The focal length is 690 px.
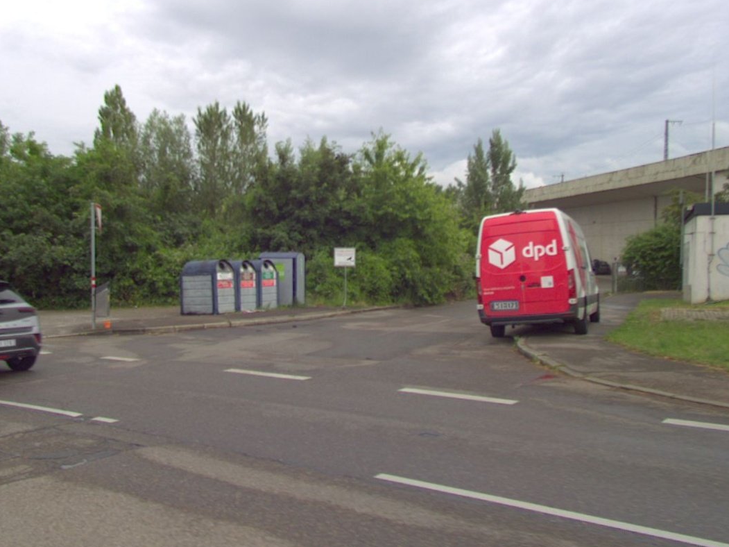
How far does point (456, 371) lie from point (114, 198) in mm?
20074

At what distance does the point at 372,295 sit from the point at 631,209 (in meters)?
58.3

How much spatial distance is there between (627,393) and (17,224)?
90.1 ft

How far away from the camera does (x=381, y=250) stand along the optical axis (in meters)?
29.8

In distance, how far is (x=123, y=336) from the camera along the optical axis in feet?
54.5

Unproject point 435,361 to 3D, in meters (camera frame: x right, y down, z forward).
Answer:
(1.15, 1.42, 11.72)

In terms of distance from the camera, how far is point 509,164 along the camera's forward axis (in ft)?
156

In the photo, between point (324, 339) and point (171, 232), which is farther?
point (171, 232)

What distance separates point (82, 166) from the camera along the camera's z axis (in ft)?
101

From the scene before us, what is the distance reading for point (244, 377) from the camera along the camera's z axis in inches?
387

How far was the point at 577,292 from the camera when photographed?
14004 millimetres

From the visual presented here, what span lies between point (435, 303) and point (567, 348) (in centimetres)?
1795

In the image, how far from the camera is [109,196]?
25.8 metres

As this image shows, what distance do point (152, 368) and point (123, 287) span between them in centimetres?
1719

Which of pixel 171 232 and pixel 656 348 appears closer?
pixel 656 348

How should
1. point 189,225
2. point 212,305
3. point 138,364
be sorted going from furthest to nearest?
1. point 189,225
2. point 212,305
3. point 138,364

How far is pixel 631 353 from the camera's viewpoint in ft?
37.7

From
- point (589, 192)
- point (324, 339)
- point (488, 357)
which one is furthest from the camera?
point (589, 192)

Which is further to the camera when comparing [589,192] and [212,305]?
[589,192]

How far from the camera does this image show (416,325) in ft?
65.4

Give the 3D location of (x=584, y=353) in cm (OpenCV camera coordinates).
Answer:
(348, 125, 1166)

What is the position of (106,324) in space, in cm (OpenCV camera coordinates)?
(-661, 127, 1707)

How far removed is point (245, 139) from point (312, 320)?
15.6 metres
